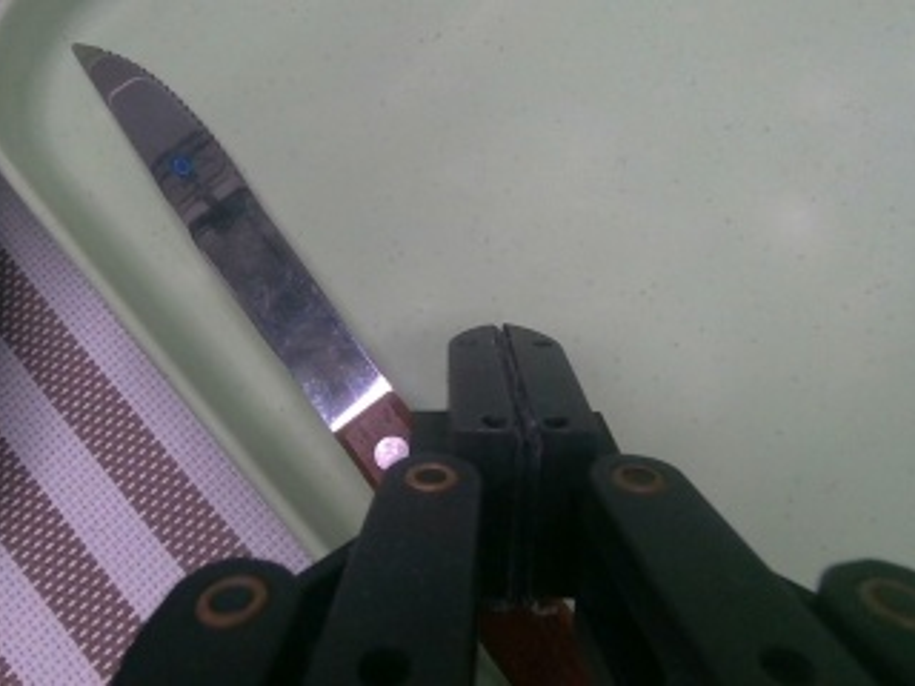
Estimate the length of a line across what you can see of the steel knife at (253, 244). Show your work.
Actual span ≈ 1.4 cm
Endpoints: (216, 270), (275, 229)
Span in the image = √((275 − 216)² + (270 − 229)²) = 72 px
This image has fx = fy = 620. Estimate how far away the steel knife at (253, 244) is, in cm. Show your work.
Distance from the camera = focal length × actual span / span in the image = 620 × 1.4 / 72 = 12.1 cm
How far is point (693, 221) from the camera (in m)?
0.12
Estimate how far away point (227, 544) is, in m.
0.11
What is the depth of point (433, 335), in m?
0.12
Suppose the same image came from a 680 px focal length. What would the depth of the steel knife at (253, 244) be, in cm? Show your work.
Distance from the camera = focal length × actual span / span in the image = 680 × 1.4 / 72 = 13.2 cm
